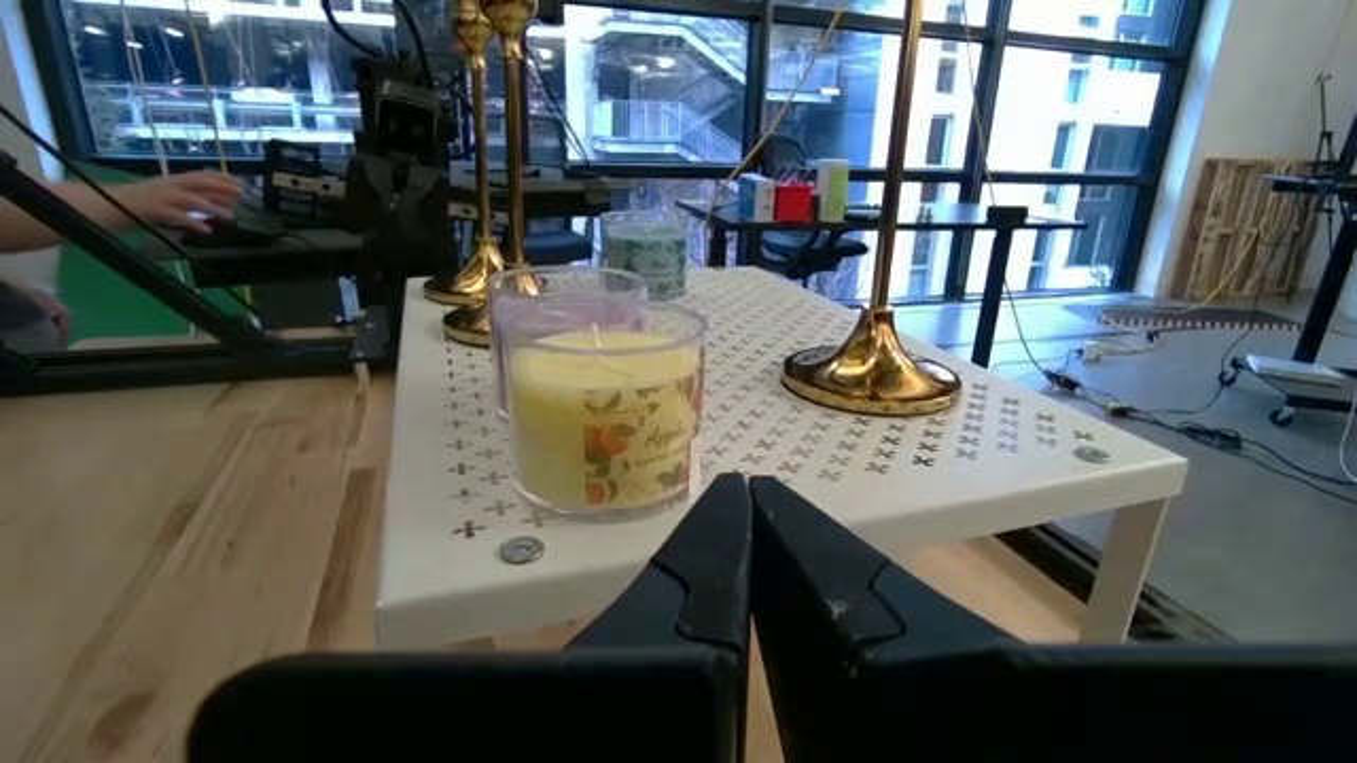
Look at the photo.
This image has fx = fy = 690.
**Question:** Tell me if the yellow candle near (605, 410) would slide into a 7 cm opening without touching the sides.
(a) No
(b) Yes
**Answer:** (b)

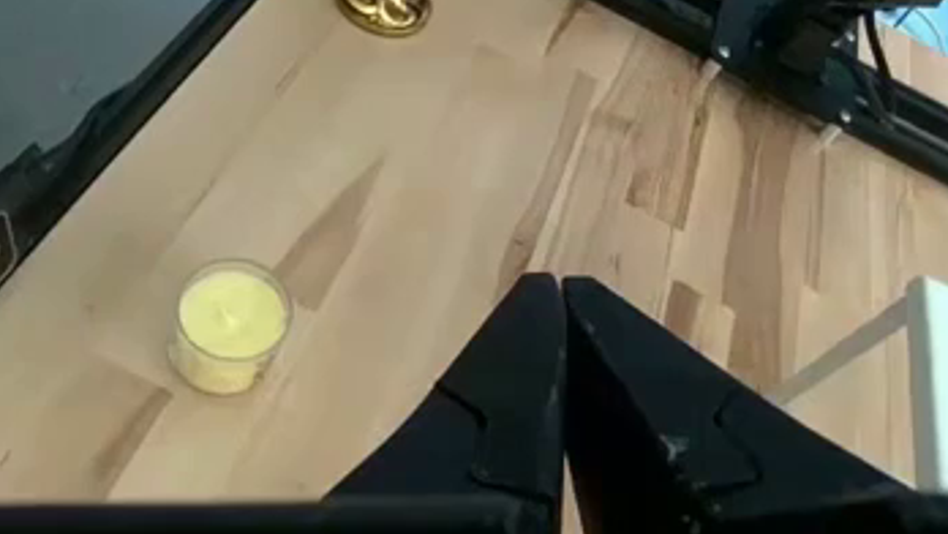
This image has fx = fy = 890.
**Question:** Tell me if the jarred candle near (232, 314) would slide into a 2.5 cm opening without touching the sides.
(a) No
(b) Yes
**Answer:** (a)

